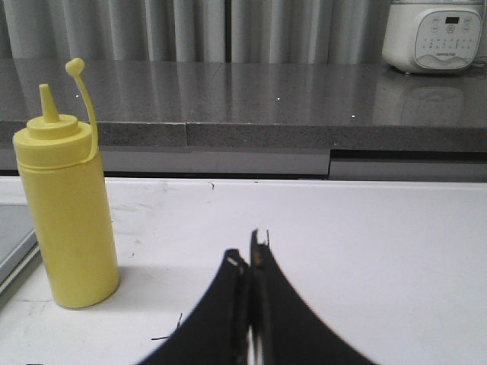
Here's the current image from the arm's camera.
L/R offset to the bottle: left by 14.5 cm
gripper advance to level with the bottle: 17.8 cm
